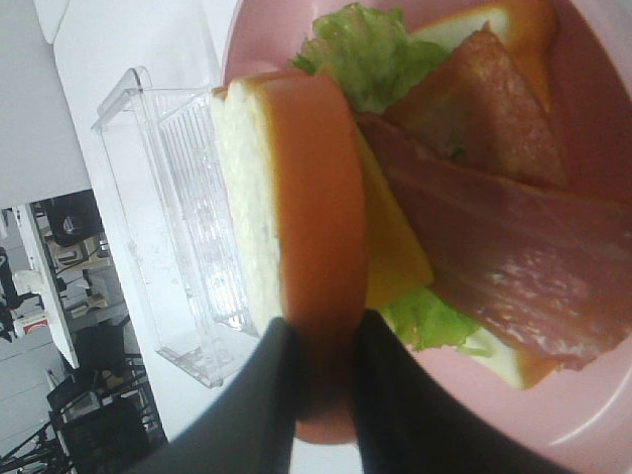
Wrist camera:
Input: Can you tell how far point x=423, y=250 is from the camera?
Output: ~15.2 cm
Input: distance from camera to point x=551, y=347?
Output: ~12.8 cm
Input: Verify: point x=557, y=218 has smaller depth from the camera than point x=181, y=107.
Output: yes
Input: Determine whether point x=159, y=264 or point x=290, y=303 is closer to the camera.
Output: point x=290, y=303
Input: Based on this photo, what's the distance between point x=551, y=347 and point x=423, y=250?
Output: ~4.3 cm
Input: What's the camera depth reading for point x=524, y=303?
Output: ~12.8 cm
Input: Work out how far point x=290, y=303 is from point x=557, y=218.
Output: ~6.3 cm
